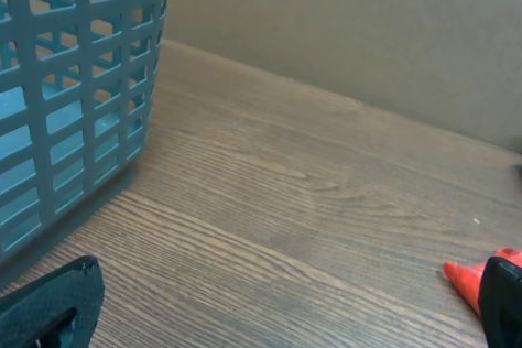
Q: How far apart are the fingertips and the basket at pixel (x=47, y=18)? In centimetres, please. Tell me briefly.
A: The gap between the jaw tips and the basket at pixel (x=47, y=18) is about 17.0 cm.
